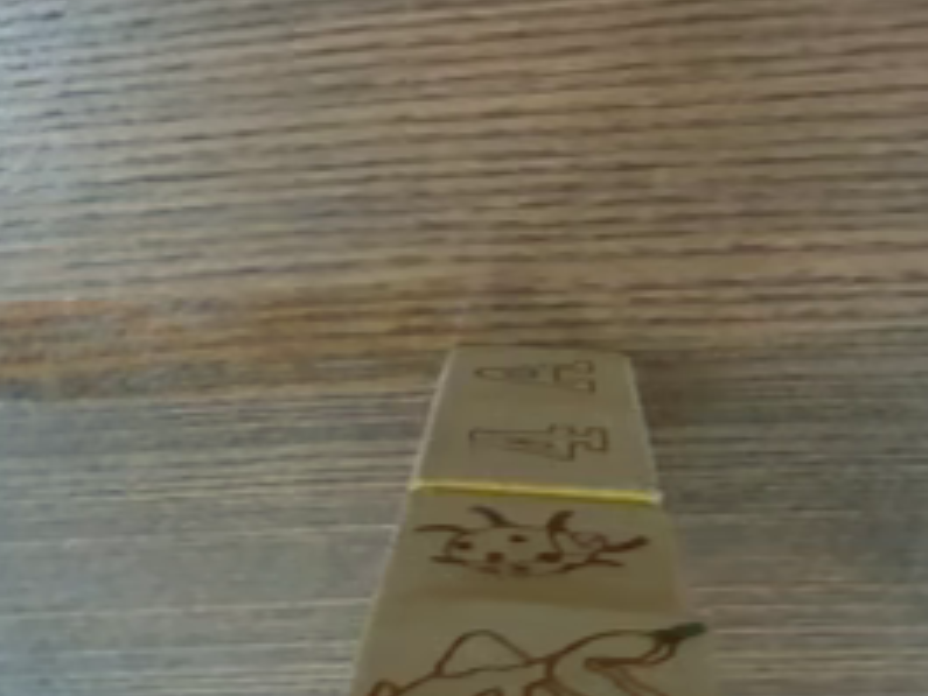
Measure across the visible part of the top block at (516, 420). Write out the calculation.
Actual span ≈ 2.9 cm
Edges: (431, 415), (645, 429)
Apparent span = √((645 − 431)² + (429 − 415)²) = 214 px
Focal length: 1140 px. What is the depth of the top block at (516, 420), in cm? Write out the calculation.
Depth = focal length × actual span / apparent span = 1140 × 2.9 / 214 = 15.4 cm
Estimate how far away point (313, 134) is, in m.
0.177
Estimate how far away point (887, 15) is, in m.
0.166
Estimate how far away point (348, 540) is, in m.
0.204
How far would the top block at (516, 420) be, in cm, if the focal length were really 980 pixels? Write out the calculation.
Depth = focal length × actual span / apparent span = 980 × 2.9 / 214 = 13.3 cm
